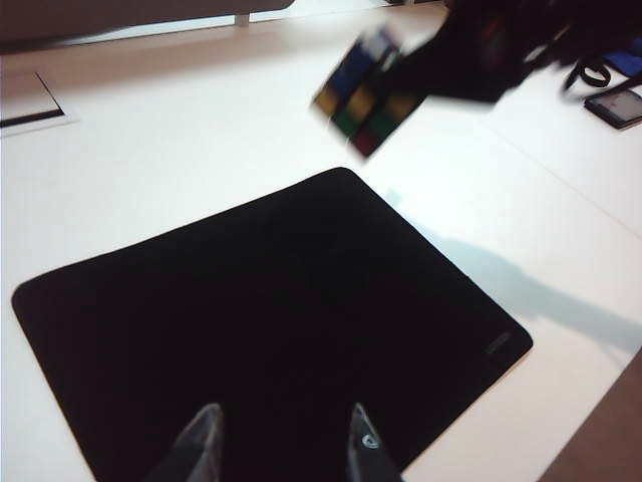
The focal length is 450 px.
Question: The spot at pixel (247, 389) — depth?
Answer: about 35.0 centimeters

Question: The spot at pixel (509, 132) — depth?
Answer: about 70.1 centimeters

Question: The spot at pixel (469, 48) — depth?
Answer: about 25.1 centimeters

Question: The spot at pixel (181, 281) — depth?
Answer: about 40.1 centimeters

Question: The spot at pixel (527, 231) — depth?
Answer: about 55.1 centimeters

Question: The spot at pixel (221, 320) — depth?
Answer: about 38.3 centimeters

